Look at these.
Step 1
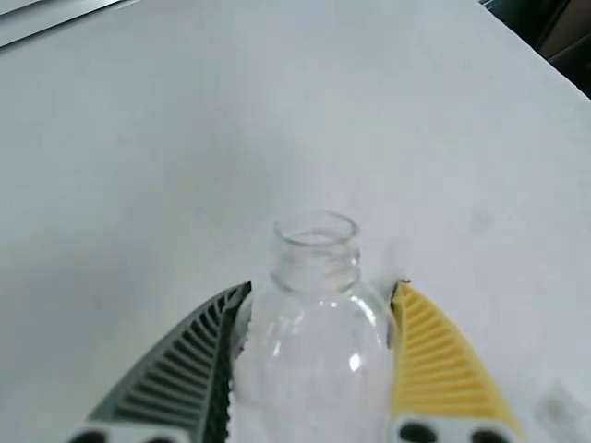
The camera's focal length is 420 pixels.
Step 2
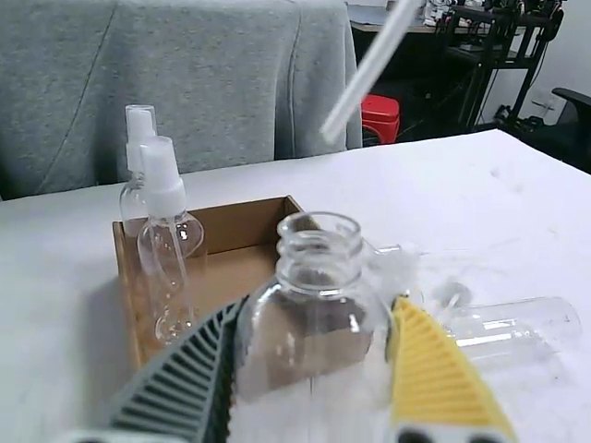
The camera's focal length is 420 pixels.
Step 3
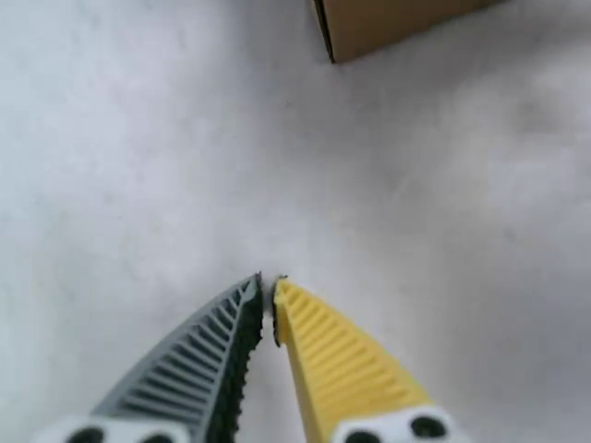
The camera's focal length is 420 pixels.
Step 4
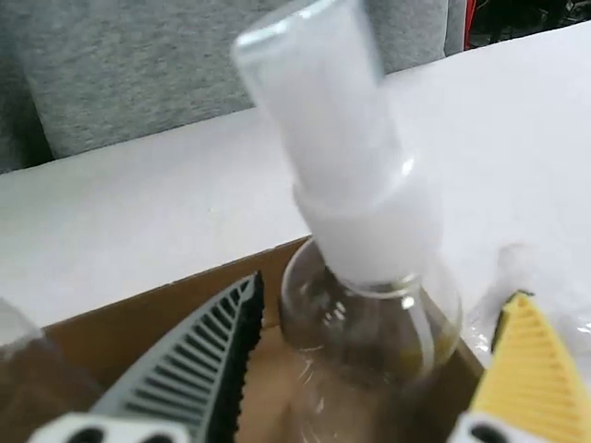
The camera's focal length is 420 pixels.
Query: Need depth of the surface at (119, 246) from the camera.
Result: 10.9 in
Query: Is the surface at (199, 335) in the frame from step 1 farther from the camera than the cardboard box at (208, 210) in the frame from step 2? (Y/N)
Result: N
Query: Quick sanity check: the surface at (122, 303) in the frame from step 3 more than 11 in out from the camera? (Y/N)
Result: N
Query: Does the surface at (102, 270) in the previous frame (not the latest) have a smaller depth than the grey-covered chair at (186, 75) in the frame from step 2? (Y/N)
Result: Y
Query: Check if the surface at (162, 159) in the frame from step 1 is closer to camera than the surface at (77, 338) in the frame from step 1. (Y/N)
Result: N
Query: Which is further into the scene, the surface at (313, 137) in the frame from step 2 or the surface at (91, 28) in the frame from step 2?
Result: the surface at (313, 137) in the frame from step 2
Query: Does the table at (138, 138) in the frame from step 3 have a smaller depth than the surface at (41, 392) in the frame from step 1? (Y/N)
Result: Y
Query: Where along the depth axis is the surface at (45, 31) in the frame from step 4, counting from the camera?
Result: 10.3 in
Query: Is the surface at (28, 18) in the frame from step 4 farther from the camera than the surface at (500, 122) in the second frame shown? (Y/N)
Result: N
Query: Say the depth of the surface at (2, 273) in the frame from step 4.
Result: 10.6 in
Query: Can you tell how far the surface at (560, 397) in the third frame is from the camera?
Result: 4.9 in
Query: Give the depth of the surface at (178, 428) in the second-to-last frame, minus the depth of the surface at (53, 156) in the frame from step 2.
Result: -17.6 in
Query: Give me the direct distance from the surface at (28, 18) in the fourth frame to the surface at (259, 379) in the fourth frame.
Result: 10.0 in
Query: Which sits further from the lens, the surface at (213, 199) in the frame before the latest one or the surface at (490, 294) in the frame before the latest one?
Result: the surface at (213, 199) in the frame before the latest one
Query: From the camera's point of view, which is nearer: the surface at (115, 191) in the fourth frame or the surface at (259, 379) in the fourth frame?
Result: the surface at (259, 379) in the fourth frame
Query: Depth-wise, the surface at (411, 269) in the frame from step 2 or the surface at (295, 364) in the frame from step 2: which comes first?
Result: the surface at (295, 364) in the frame from step 2
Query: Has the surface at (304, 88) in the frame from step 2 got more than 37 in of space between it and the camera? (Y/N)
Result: N
